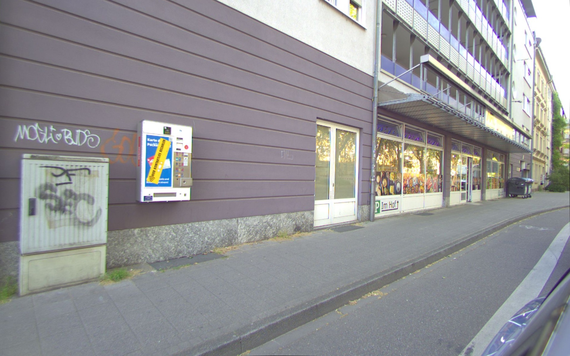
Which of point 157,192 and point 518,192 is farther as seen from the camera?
point 518,192

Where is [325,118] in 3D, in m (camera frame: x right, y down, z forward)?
(1.03, -1.26, 6.85)

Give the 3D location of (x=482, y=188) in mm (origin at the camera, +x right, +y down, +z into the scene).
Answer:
(11392, 769, 16692)

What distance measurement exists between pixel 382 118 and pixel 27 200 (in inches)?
347

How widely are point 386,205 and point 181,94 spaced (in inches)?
270

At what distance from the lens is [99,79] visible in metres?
3.66

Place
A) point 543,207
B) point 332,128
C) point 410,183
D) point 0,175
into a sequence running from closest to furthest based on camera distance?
point 0,175, point 332,128, point 410,183, point 543,207

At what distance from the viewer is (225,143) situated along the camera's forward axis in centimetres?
492

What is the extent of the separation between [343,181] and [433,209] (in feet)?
18.9

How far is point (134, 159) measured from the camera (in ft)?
13.0

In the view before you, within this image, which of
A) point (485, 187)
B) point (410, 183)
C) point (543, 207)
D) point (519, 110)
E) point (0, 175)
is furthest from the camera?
point (519, 110)

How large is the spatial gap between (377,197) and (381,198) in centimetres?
20

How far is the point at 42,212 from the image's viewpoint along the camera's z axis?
3.05 meters

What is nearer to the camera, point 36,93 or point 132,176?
point 36,93

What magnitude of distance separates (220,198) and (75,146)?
6.98 feet

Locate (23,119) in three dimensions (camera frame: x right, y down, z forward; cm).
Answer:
(-277, -57, 317)

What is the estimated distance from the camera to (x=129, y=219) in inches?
155

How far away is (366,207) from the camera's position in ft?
26.4

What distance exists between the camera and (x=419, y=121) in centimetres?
1033

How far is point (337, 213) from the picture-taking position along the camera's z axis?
7365mm

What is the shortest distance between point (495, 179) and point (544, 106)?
24.8 meters

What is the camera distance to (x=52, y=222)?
10.2 feet

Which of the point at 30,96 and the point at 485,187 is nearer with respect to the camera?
the point at 30,96
